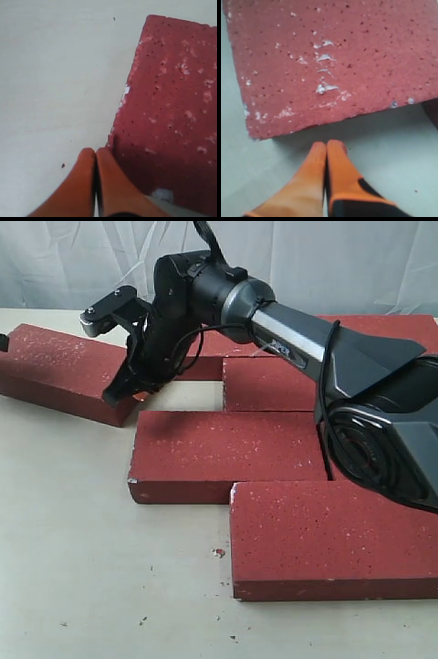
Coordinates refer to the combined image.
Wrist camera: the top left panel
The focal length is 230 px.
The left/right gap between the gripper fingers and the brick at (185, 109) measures 5.0 cm right.
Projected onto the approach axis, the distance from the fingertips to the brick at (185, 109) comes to 2.2 cm.
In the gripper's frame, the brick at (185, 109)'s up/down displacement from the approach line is 2.2 cm up.
